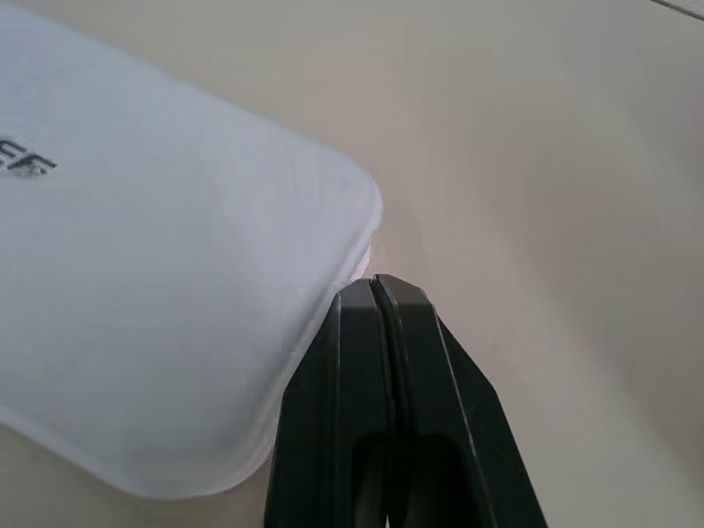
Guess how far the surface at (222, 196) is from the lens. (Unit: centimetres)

about 10.3 centimetres

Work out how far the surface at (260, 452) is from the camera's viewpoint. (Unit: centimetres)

about 7.5 centimetres

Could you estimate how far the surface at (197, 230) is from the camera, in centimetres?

about 9.7 centimetres

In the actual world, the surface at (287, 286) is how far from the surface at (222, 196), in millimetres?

about 29 millimetres

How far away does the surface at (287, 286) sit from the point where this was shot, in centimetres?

about 9.2 centimetres

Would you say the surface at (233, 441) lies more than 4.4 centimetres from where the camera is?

yes

